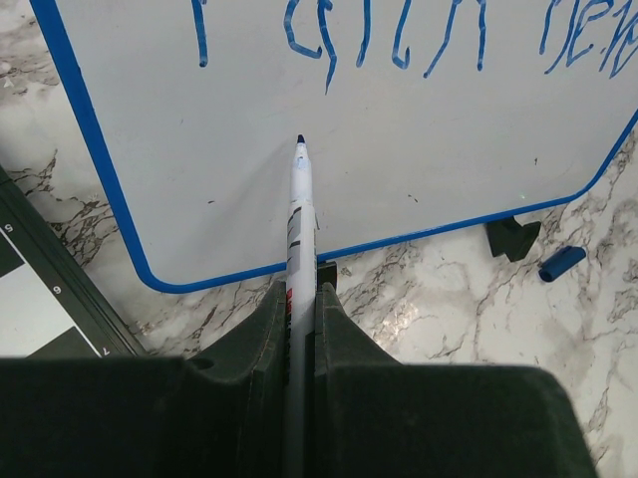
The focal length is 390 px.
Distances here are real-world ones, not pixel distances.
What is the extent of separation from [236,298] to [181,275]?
0.133 ft

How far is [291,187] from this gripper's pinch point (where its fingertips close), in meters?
0.04

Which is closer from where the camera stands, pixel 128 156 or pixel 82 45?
pixel 82 45

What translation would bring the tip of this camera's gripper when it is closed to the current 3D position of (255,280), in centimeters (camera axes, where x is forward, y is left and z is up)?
(7.8, 3.2, -0.3)

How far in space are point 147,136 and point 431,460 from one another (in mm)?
144

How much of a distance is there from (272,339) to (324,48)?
0.11 meters

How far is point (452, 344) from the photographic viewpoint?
260mm

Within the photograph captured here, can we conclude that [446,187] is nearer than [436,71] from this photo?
No

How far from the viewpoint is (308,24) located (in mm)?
137

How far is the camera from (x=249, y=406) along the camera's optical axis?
0.07m

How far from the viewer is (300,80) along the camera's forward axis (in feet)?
0.49

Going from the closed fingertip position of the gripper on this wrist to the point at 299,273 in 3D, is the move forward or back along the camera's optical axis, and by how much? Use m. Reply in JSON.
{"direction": "back", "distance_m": 0.022}

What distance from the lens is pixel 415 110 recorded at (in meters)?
0.18

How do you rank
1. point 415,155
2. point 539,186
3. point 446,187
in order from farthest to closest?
point 539,186
point 446,187
point 415,155

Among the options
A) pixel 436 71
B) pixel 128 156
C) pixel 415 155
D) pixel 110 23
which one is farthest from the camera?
pixel 415 155

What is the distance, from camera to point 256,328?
9.9 cm

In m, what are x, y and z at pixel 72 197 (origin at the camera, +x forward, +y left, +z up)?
(0.206, 0.133, 0.025)

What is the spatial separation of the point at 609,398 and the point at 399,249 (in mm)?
204

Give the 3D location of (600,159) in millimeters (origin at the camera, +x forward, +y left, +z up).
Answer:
(256, -185, 56)

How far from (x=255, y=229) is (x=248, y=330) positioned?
0.320ft

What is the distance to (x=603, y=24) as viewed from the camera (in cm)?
18.2

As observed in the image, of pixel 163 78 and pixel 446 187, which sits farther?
pixel 446 187

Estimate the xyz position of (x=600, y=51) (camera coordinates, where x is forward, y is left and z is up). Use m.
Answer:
(0.192, -0.139, 0.096)

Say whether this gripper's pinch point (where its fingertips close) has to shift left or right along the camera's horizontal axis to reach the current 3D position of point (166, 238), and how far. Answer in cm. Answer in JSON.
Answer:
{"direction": "left", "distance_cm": 6.3}

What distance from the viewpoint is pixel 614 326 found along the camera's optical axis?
1.012 ft

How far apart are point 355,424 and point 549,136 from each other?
0.24 meters

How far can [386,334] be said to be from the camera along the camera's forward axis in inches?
9.70
